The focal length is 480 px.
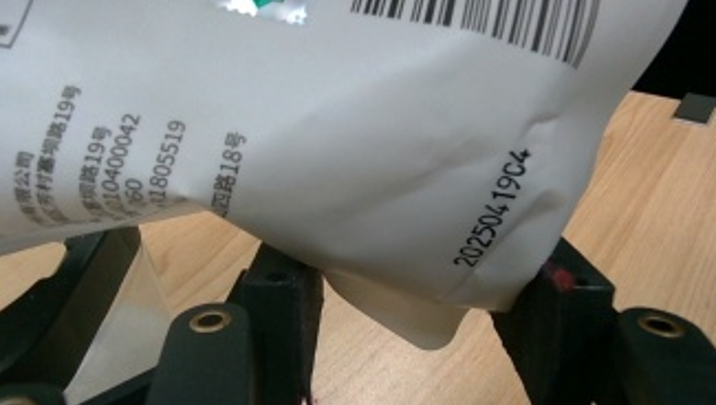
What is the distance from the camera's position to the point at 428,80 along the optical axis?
0.056 metres

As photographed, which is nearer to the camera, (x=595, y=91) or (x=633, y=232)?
(x=595, y=91)

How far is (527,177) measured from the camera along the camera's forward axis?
63mm

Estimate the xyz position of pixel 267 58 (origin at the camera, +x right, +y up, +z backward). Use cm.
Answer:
(-1.2, 2.0, -6.6)

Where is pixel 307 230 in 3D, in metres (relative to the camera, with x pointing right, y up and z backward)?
(-0.007, -0.004, -0.062)

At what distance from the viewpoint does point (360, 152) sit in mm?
57

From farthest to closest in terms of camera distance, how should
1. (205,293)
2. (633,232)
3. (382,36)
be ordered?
(633,232) > (205,293) > (382,36)

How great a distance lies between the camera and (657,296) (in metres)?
0.196

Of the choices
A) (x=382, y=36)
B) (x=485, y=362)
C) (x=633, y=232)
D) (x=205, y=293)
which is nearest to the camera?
(x=382, y=36)

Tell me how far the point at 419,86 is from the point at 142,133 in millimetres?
38

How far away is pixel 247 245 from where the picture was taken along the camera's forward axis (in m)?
0.236

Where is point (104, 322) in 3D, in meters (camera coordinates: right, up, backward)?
(-0.063, -0.030, -0.118)

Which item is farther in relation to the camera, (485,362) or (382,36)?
(485,362)

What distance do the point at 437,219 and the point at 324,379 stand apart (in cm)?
12.6

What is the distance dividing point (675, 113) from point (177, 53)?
0.356 m

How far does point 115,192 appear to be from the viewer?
0.065 m

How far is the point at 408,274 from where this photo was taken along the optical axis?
69mm

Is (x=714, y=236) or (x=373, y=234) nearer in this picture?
(x=373, y=234)

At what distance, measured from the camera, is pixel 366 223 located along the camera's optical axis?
6.3 centimetres

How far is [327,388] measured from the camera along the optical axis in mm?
168

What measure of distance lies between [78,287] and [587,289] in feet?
0.321

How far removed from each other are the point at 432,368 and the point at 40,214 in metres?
0.141
